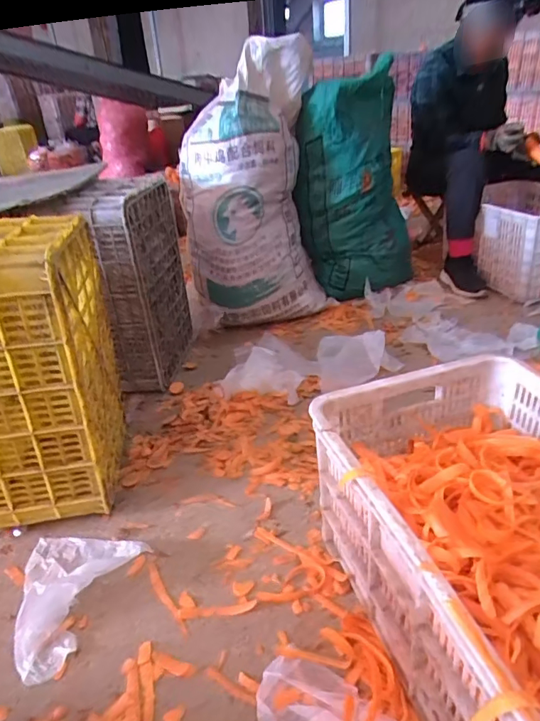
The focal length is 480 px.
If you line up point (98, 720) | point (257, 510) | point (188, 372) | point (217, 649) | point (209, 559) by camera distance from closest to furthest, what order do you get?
1. point (98, 720)
2. point (217, 649)
3. point (209, 559)
4. point (257, 510)
5. point (188, 372)

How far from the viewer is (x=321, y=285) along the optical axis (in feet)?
5.590

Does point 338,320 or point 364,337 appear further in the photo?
point 338,320

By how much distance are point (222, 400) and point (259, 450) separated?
0.195 m

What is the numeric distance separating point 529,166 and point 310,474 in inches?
58.15

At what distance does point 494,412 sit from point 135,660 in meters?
0.681

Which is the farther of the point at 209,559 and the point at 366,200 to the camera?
the point at 366,200

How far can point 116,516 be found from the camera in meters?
0.916

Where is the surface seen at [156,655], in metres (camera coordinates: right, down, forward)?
(-0.161, 0.419, 0.685)

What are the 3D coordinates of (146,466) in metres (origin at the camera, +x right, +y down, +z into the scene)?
(-0.266, 0.228, 1.034)

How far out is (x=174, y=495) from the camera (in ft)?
3.119

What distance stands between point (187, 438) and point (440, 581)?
2.395ft

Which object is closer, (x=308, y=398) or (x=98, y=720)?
(x=98, y=720)

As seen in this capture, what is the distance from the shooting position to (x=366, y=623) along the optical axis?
2.284 feet

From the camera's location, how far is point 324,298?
1.616 meters

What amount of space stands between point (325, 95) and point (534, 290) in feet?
2.858

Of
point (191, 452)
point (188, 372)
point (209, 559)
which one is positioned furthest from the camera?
point (188, 372)

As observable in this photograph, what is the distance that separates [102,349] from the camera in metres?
0.950

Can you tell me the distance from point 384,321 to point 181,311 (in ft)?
2.086

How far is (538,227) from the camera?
1.417 metres

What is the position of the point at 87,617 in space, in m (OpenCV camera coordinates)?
(-0.282, 0.396, 0.744)

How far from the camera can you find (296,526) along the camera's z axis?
2.852 feet

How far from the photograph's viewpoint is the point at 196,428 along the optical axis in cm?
111.4
